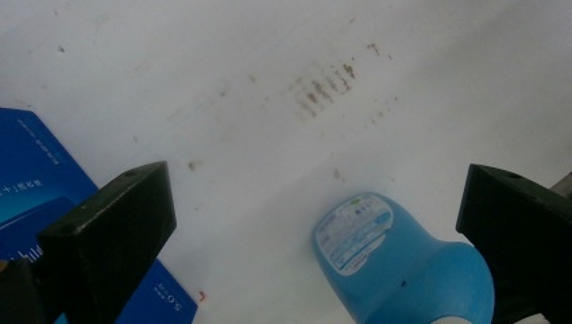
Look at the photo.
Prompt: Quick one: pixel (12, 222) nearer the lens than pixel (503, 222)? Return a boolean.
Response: false

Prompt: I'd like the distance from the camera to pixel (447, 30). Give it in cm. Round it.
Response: 29 cm

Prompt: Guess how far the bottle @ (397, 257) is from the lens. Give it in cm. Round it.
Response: 17 cm

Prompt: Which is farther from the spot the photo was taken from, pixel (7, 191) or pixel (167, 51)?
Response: pixel (167, 51)

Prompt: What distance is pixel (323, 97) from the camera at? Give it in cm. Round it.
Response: 29 cm

